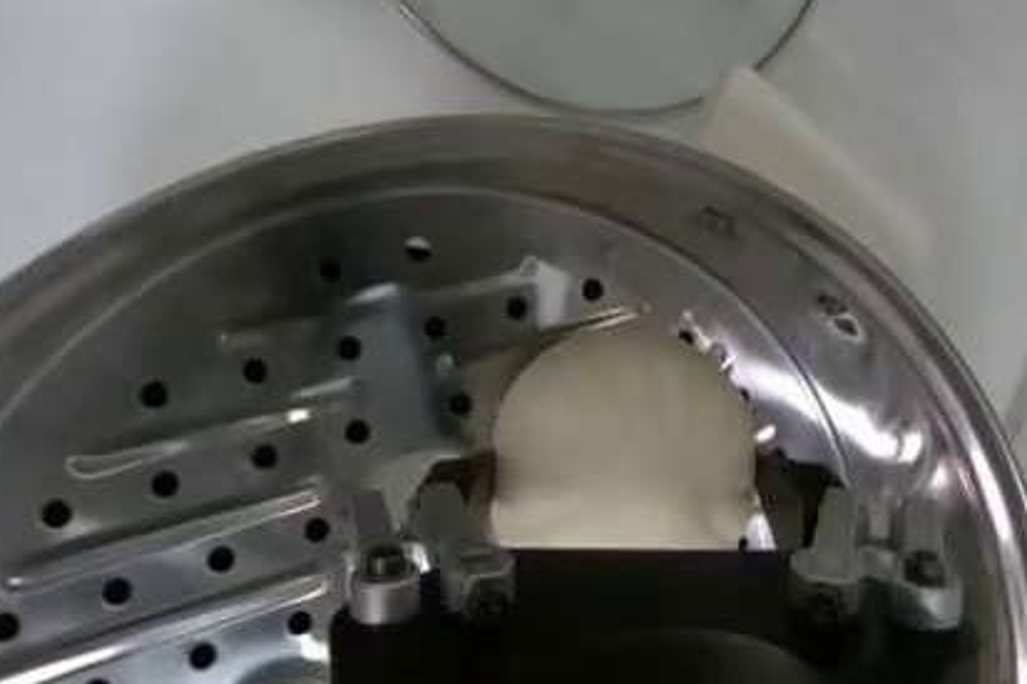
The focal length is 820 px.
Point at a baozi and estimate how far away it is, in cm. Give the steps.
Location: (617, 446)
Opposite edges: (493, 435), (754, 435)
Size in the image = 754 - 493 = 261 px
True size ≈ 7.4 cm
Distance from the camera = focal length × true size / size in the image = 820 × 7.4 / 261 = 23.2 cm
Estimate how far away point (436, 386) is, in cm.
23.2
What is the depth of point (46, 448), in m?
0.196
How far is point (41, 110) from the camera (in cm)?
32.5
